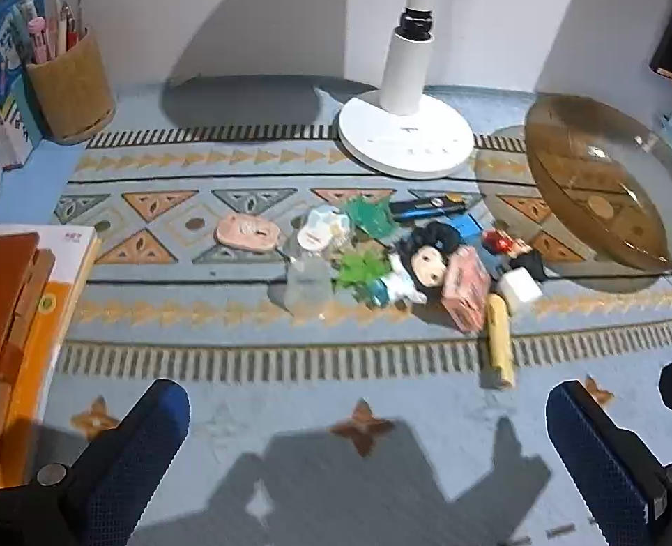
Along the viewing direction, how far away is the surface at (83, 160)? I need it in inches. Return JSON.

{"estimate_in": 17.1}

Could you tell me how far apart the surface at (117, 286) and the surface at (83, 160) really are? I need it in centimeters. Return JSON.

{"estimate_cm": 20.0}

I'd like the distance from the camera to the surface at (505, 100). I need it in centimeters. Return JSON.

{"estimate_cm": 54.0}

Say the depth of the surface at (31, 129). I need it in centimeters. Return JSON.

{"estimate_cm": 42.8}

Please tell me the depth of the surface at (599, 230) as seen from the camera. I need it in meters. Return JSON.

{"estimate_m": 0.332}

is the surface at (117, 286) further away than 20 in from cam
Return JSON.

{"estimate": false}

